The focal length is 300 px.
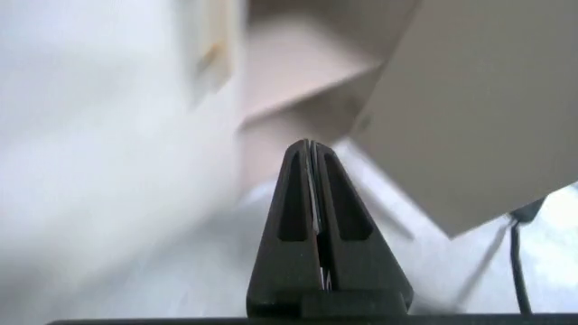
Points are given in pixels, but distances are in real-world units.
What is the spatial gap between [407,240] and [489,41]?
0.578m

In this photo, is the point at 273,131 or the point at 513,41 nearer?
the point at 513,41

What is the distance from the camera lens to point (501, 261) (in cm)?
91.5

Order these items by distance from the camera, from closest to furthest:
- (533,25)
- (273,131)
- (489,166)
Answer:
(533,25) < (489,166) < (273,131)

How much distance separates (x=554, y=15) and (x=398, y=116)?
0.332m

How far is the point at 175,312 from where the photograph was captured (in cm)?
67.4

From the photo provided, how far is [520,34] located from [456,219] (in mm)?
445

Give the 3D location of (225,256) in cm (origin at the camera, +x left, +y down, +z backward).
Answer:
(16.2, 23.3, -75.3)

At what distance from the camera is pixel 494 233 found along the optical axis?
0.952 metres

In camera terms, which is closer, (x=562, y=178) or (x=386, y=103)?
(x=562, y=178)

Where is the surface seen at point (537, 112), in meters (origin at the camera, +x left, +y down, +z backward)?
(-0.418, -0.091, -0.486)

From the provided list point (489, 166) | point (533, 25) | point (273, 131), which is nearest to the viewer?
point (533, 25)

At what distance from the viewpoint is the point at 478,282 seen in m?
0.862

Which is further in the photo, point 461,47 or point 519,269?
point 519,269

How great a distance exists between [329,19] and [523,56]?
1.315ft

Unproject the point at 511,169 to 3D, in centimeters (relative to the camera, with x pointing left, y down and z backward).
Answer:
(-43.3, 0.5, -56.3)

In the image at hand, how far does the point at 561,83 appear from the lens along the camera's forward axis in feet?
1.460

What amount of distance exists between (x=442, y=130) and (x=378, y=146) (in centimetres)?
19.0

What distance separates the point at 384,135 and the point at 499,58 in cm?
31.9

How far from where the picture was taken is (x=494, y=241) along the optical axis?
36.86 inches

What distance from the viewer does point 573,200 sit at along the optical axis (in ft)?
3.461

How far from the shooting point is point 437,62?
576 mm

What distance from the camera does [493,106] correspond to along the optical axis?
1.758 ft
